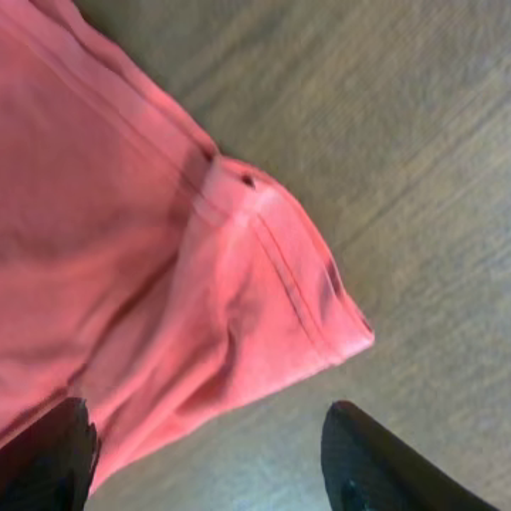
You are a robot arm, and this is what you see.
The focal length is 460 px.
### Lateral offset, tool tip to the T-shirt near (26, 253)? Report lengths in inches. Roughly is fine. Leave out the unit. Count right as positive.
-4

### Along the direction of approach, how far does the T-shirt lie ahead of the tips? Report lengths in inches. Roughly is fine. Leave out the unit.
6

